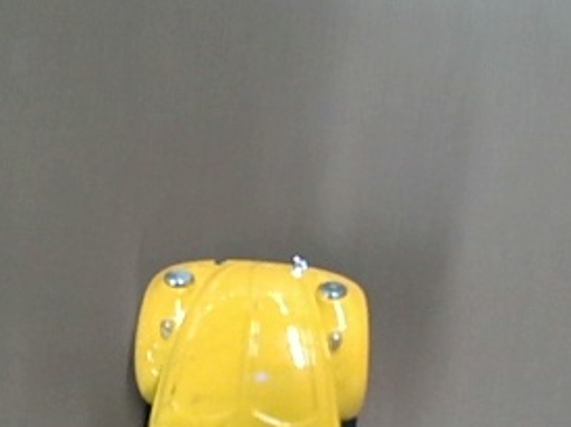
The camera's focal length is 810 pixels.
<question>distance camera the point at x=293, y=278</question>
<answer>About 155 millimetres</answer>
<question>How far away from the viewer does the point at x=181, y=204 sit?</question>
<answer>About 178 millimetres</answer>
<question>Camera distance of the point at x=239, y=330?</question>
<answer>About 147 millimetres</answer>
